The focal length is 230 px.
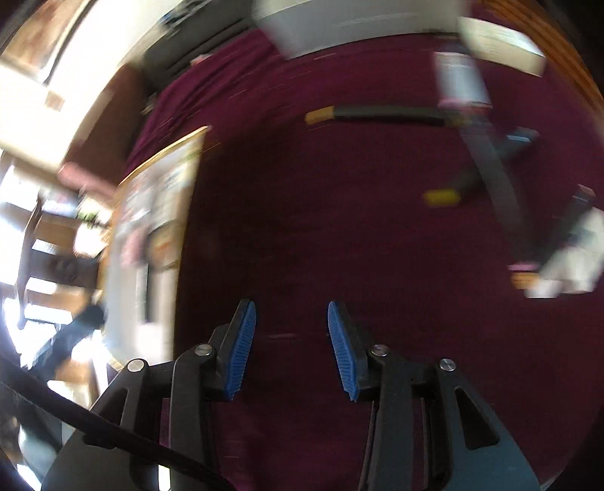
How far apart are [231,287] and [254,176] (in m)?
0.121

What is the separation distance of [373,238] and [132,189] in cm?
40.4

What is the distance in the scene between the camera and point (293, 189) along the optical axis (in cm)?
22.0

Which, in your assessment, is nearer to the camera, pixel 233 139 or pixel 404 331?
pixel 404 331

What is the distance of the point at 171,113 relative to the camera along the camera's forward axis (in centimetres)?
40.1

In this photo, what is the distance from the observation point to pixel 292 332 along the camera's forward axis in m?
0.187

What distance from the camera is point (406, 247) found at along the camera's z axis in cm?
16.4

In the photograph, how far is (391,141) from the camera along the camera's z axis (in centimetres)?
18.7

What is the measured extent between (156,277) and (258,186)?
182 mm

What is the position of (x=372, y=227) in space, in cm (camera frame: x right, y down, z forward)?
(6.4, -1.7, 17.9)

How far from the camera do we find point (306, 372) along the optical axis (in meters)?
0.173

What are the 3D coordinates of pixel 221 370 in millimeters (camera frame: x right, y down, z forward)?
(-24, 42, 69)

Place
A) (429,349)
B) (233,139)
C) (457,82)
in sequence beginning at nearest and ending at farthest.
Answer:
(429,349)
(457,82)
(233,139)

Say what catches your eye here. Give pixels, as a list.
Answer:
- white box (339, 27)

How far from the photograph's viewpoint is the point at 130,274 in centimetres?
31.4

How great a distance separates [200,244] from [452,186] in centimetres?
25.4

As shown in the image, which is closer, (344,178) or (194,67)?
(344,178)

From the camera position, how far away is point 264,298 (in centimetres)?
20.6
